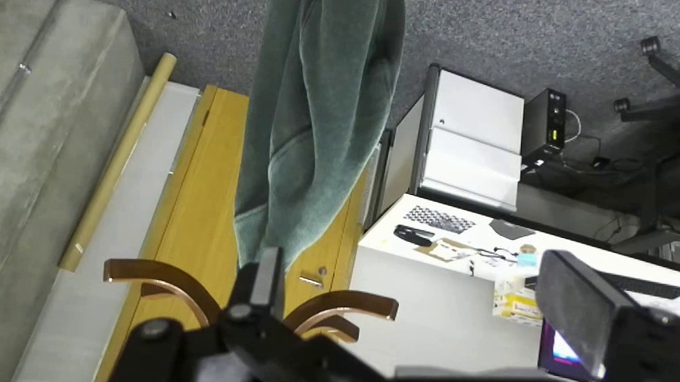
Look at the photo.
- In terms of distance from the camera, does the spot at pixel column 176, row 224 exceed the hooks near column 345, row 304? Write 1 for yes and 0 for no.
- 1
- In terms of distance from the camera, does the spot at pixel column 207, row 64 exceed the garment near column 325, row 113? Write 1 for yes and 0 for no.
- 1
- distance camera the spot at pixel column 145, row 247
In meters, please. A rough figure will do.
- 2.36 meters
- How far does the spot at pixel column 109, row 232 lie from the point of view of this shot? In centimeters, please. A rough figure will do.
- 241 centimeters
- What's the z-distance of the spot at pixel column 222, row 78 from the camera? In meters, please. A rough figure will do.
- 2.68 meters
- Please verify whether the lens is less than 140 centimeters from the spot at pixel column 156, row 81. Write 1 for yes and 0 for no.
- 0
